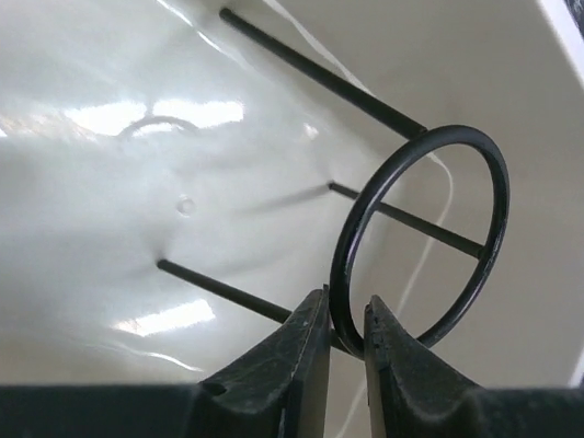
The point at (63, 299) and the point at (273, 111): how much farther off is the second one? 3.7cm.
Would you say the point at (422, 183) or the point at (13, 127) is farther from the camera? The point at (422, 183).
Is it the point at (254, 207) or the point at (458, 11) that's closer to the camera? The point at (458, 11).
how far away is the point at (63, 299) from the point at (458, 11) 19.6cm.
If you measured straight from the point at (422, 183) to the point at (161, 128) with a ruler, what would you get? 15.1cm.
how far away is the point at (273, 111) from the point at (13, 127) 11.4cm.
